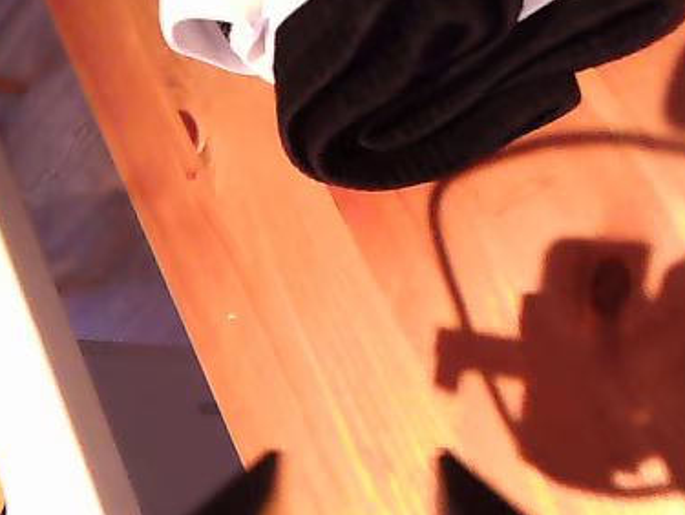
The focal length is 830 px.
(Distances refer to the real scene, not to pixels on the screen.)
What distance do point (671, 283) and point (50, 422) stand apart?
26.4 cm

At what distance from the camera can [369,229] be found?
28.8cm

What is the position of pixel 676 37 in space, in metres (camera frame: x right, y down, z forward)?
(0.092, -0.061, 0.233)

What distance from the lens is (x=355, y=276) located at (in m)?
0.290

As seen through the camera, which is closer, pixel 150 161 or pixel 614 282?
pixel 614 282

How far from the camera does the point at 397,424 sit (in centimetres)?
27.6

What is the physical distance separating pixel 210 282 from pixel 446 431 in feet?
0.385

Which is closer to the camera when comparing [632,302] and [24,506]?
[632,302]

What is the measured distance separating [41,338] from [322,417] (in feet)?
0.509

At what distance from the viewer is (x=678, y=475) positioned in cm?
22.5

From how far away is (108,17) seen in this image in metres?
0.377

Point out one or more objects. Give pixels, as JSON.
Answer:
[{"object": "shorts", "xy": [406, 41]}]

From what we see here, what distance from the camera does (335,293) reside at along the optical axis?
295 mm

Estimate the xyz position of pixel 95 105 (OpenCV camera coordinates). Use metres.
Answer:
(-0.111, -0.068, 0.378)

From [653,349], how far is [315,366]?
0.118 m

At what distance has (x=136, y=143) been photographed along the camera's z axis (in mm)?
361

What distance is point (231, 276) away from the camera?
0.325 metres
